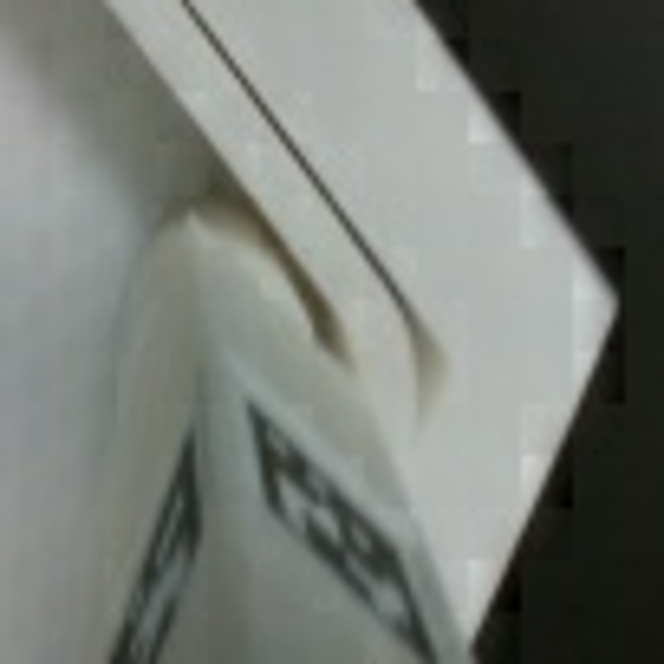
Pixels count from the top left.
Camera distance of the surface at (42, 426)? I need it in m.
0.178
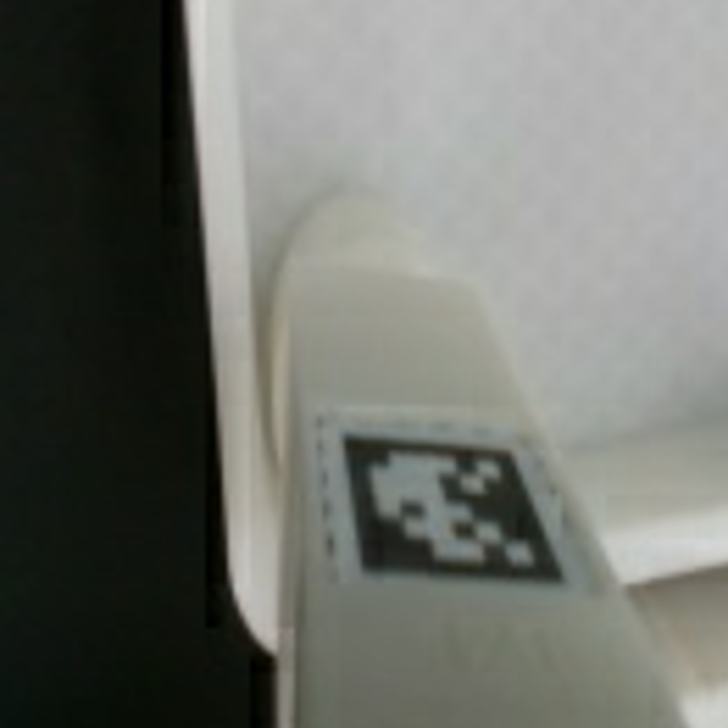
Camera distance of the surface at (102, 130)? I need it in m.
0.166
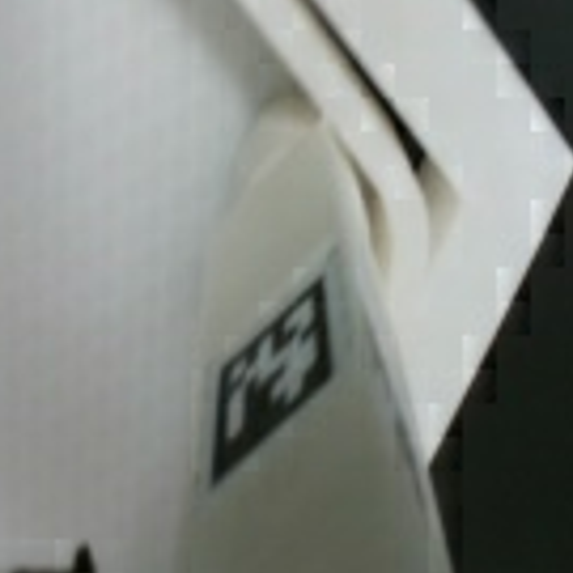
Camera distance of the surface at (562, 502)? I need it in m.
0.208
